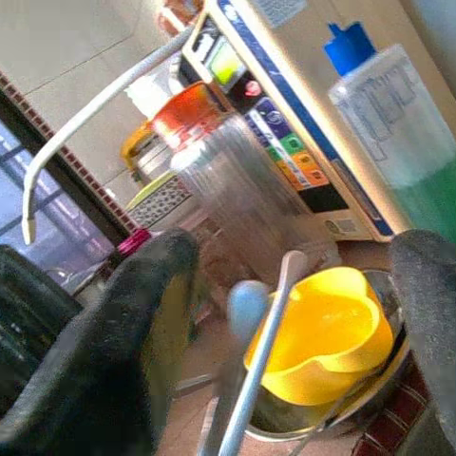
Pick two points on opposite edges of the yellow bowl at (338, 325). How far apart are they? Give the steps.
Physical size: about 9.8 cm
Endpoints: (313, 405), (357, 269)
Size in the image = sqrt((357 - 313)^2 + (405 - 269)^2) = 143 px
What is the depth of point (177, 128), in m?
0.383
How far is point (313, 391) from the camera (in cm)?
24.1
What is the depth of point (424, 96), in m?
0.267
